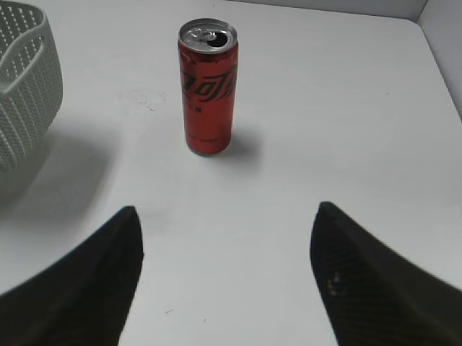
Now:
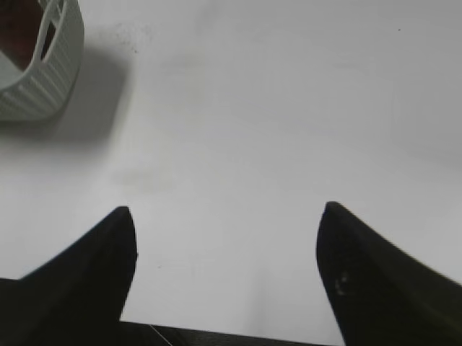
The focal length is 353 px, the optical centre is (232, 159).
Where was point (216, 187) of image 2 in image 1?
[230, 227]
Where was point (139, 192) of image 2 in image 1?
[149, 233]
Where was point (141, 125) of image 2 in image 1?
[155, 172]
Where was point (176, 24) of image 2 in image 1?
hidden
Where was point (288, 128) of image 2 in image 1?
[299, 174]
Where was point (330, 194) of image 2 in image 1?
hidden
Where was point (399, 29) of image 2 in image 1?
[391, 97]
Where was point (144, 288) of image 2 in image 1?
[149, 336]
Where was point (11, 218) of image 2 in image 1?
[9, 258]
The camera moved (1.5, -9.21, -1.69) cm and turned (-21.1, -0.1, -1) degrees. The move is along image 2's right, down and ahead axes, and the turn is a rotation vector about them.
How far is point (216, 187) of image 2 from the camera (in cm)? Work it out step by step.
Same point in image 1: (230, 227)
Lens distortion: small
Without the rotation = (230, 227) rotated by (21.1, 0.1, 1) degrees = (231, 95)
Parallax in y = 95 - 187 = -92 px
Pixels from centre = 95 - 159 = -64 px
Depth = (focal length * move down - pixels from centre * move ahead) / parallax = (353 * (-9.21) - (-64) * (-1.69)) / (-92) = (-3251.13 - 108.16) / (-92) = -3359.29 / (-92) = 36.5 cm
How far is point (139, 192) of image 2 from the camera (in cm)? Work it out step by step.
Same point in image 1: (149, 233)
Lens distortion: small
Without the rotation = (149, 233) rotated by (21.1, 0.1, 1) degrees = (150, 100)
Parallax in y = 100 - 192 = -92 px
Pixels from centre = 100 - 159 = -59 px
Depth = (focal length * move down - pixels from centre * move ahead) / parallax = (353 * (-9.21) - (-59) * (-1.69)) / (-92) = (-3251.13 - 99.71) / (-92) = -3350.84 / (-92) = 36.4 cm
